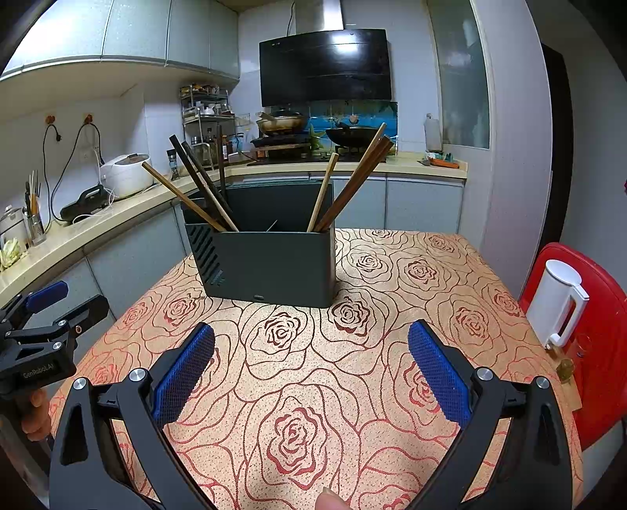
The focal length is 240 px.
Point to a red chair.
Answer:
(600, 353)

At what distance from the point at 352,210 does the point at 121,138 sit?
4.700 ft

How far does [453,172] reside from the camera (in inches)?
35.82

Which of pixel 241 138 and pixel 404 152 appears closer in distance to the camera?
pixel 404 152

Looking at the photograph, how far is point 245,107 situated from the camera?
1499mm

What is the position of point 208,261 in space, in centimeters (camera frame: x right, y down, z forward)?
(-15.1, 0.5, 33.4)

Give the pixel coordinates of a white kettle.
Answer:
[557, 302]

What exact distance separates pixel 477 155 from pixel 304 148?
3.138 feet

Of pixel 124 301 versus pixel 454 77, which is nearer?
pixel 124 301

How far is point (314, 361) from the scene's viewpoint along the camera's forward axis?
0.250 m

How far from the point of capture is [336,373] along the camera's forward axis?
0.234 meters

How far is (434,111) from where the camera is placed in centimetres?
121.4

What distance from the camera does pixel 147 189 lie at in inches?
37.85

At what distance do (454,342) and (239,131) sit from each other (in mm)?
1855

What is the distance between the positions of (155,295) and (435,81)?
179.9 cm

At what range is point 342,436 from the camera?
168 mm

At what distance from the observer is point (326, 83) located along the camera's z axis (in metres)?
1.217

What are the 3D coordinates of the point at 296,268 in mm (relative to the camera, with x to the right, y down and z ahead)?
(-19, 14, 309)

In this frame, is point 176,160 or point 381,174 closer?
point 381,174
